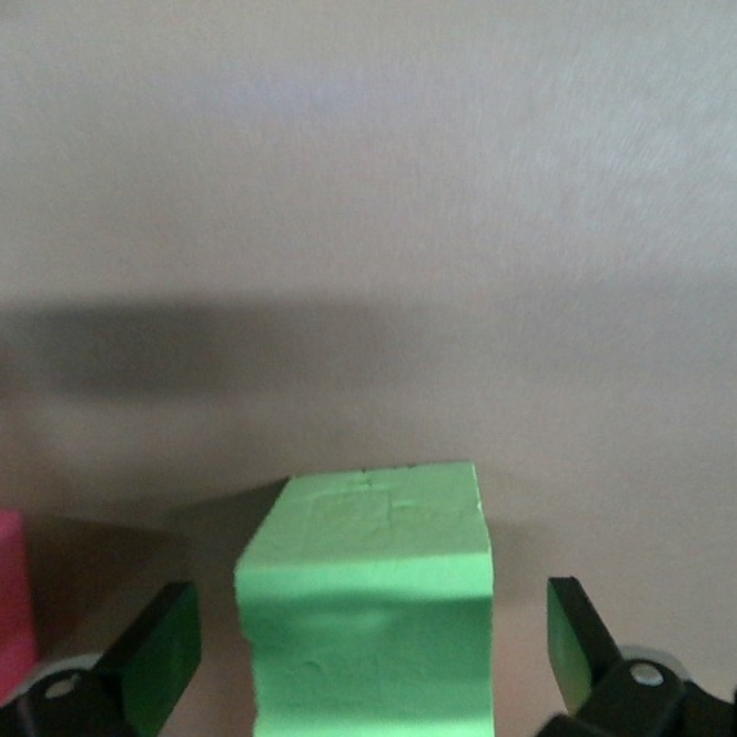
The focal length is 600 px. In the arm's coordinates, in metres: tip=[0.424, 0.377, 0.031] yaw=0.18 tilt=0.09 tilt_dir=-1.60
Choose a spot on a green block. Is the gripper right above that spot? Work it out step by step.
Green block: pixel (367, 601)
Where the gripper would land: (374, 587)
Error right in the picture: about 0.001 m
Error up in the picture: about 0.016 m (measured parallel to the ground, though from here the point appears below the landing spot)
Picture right, in the arm's axes = (cos(yaw), sin(yaw)) = (cos(0.18), sin(0.18)) = (0.984, 0.179)
Picture up, in the arm's axes = (-sin(yaw), cos(yaw)) = (-0.179, 0.984)
Move = error right * picture right + error up * picture up = 0.001 * (0.984, 0.179) + 0.016 * (-0.179, 0.984) = (-0.002, 0.016) m
Target = tip + move = (0.424, 0.377) + (-0.002, 0.016) = (0.422, 0.393) m
Length of the move = sqrt((-0.002)^2 + 0.016^2) = 0.016 m
Lined up (within 0.02 m)? 0.016 < 0.02, so yes
